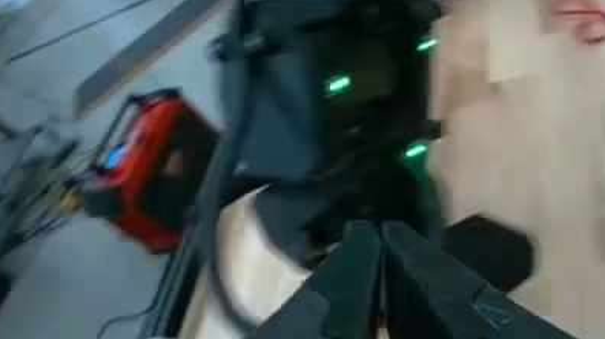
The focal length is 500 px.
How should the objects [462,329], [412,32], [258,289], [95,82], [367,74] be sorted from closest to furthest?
[462,329] → [367,74] → [412,32] → [258,289] → [95,82]

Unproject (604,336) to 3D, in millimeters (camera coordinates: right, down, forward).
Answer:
(169, 94, 269)

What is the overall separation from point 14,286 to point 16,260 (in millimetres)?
185

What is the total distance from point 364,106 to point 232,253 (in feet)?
0.98

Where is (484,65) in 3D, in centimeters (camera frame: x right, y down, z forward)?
(16.4, -9.4, 43.6)

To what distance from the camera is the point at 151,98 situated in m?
1.85

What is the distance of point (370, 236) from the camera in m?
0.10

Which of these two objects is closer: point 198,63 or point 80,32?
point 198,63

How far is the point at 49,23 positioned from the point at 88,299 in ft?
12.07

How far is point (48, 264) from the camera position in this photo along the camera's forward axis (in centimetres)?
237.2

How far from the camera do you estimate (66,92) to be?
3.57 metres

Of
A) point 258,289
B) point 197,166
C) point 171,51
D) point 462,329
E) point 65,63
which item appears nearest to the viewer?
point 462,329

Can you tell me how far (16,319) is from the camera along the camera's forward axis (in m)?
2.25

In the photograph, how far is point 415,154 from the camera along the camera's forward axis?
0.26m

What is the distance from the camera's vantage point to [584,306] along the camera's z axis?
28.3 centimetres

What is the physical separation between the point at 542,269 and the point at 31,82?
450.6cm

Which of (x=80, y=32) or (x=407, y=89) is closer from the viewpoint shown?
(x=407, y=89)

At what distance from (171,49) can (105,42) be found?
3.322 ft

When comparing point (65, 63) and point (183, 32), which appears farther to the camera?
point (65, 63)

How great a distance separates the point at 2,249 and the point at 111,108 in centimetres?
94.8

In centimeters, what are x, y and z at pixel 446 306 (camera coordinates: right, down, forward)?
(2.0, 1.9, 6.7)

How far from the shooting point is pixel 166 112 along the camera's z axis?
1790 millimetres

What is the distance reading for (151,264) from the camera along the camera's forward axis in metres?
1.95
